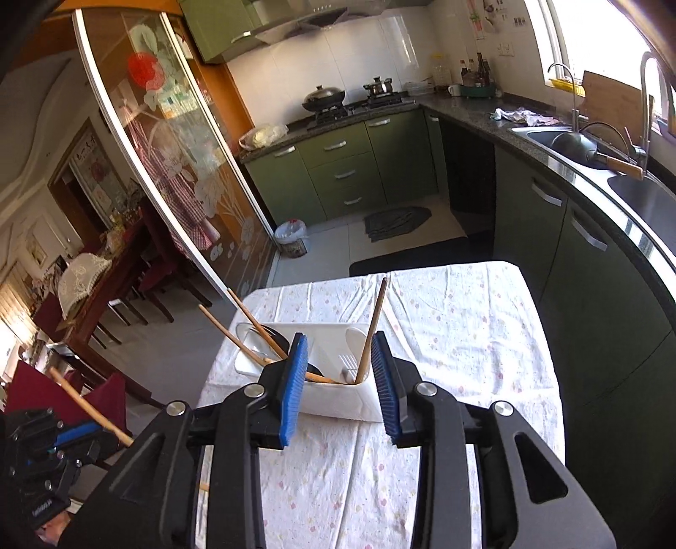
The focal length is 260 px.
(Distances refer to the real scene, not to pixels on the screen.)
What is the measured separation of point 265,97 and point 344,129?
887 mm

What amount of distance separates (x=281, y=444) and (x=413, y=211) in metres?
1.989

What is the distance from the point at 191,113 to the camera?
114.1cm

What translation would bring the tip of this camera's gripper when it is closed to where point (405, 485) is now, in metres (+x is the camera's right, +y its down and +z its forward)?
(0.083, 0.212, 0.104)

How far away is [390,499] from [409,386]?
27.2 centimetres

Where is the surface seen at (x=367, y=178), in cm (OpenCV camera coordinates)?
(22.7, -71.3, 175.3)

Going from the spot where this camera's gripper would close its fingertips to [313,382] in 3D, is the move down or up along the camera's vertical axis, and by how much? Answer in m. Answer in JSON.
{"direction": "down", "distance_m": 0.051}

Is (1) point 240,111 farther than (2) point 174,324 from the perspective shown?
No

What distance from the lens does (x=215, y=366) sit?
466mm

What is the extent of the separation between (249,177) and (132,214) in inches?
45.15

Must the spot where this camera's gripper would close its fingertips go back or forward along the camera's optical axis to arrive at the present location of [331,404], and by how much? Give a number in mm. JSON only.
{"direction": "forward", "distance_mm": 123}

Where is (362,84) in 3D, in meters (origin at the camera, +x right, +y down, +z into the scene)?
(0.218, -1.580, 1.679)

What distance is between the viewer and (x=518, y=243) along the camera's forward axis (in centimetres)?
76.9

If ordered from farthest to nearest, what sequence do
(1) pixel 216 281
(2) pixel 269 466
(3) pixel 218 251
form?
(3) pixel 218 251 → (1) pixel 216 281 → (2) pixel 269 466

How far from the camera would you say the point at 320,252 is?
1894mm

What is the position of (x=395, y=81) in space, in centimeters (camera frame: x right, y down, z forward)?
(48.9, -161.9, 163.9)

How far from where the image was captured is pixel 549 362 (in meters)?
0.261

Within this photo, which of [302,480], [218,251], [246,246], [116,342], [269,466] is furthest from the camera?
[116,342]

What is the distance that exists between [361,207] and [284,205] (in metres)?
0.590

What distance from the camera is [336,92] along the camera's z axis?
58.15 inches

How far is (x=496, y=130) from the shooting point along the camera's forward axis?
690 millimetres

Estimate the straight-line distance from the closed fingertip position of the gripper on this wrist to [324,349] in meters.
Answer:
0.147

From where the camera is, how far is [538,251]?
63.4cm

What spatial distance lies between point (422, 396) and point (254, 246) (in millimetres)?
1721

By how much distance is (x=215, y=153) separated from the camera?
4.516ft

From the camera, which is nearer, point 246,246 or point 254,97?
point 246,246

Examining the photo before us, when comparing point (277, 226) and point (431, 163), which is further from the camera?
point (277, 226)
